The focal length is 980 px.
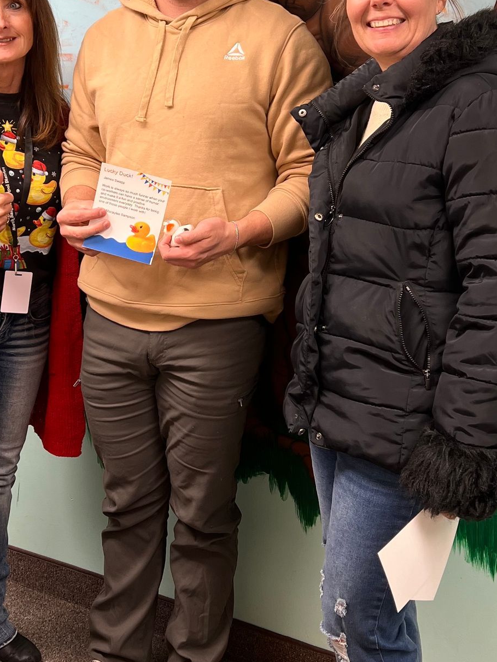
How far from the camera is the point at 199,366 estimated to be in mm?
2137

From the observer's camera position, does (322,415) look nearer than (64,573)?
Yes

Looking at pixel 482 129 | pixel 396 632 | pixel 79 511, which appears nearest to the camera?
pixel 482 129

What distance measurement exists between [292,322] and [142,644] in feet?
2.78

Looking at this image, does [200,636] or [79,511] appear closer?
[200,636]

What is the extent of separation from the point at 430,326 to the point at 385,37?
532mm

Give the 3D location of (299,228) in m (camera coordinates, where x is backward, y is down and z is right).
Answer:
(-2.10, -0.22, 0.11)

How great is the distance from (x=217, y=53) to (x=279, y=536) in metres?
1.22

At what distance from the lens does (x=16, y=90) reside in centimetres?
230

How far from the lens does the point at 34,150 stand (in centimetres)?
228

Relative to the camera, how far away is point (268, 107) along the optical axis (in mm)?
2081

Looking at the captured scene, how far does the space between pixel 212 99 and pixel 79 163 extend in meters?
0.38

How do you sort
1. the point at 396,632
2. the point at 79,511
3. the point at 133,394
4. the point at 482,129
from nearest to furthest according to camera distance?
1. the point at 482,129
2. the point at 396,632
3. the point at 133,394
4. the point at 79,511

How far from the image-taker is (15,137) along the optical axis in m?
2.27

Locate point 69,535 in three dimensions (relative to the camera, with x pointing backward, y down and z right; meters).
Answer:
(-2.91, 0.59, -0.52)

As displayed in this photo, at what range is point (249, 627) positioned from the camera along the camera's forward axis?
2618 millimetres

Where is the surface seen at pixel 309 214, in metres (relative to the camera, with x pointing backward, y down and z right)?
(-1.85, -0.22, 0.11)

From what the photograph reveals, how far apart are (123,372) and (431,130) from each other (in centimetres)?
92

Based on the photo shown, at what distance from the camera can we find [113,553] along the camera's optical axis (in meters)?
2.39

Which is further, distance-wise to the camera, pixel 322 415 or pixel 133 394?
pixel 133 394

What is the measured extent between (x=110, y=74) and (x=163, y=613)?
57.9 inches

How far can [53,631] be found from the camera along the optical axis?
278 centimetres

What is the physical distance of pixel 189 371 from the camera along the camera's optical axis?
2.15m
